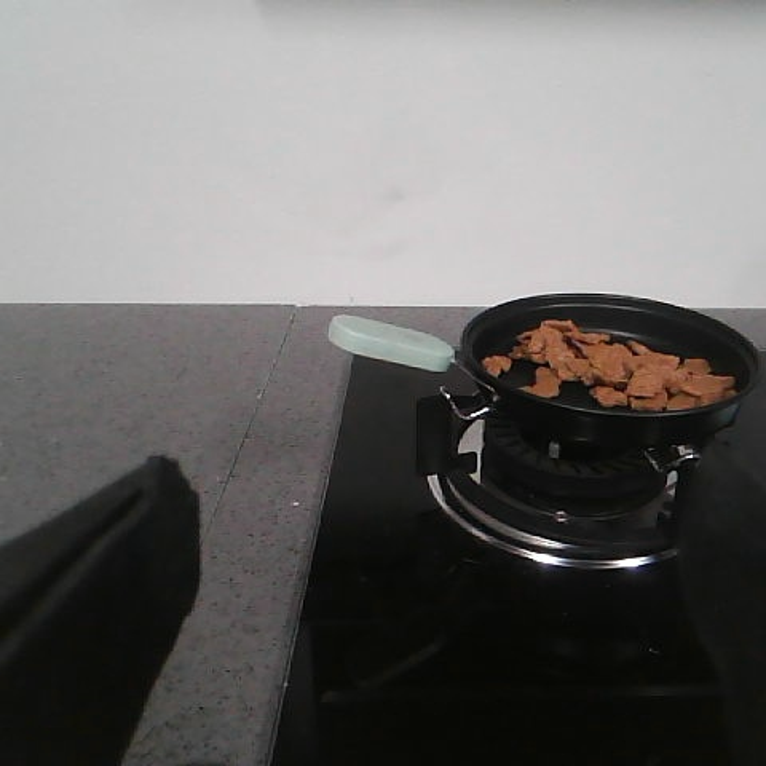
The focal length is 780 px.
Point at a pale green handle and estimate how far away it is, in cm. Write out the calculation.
Location: (361, 335)
Edge pixels: (330, 329), (454, 358)
Size in the image = sqrt((454 - 330)**2 + (358 - 329)**2) = 127 px
Actual size ~ 6.4 cm
Depth = focal length * actual size / size in the image = 780 * 6.4 / 127 = 39.3 cm
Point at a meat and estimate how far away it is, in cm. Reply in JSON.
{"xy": [635, 375], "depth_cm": 42.7}
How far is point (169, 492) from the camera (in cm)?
9.0
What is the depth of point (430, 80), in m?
0.63
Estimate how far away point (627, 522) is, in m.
0.41
